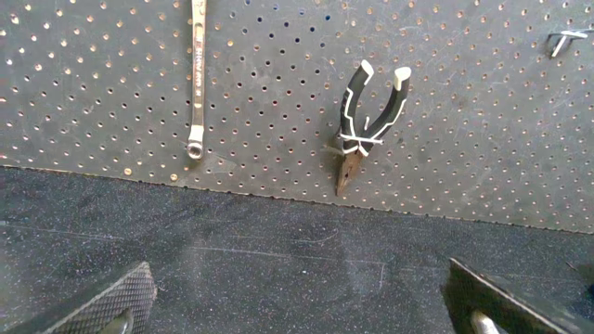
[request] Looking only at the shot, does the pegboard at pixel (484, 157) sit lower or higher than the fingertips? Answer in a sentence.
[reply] In the shot, the pegboard at pixel (484, 157) appears higher than the fingertips.
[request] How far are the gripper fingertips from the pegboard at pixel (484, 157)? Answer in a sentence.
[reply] Distance is 0.361 metres.
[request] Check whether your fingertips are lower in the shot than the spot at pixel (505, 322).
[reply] No.
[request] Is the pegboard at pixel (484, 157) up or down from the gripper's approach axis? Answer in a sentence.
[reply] Go down.
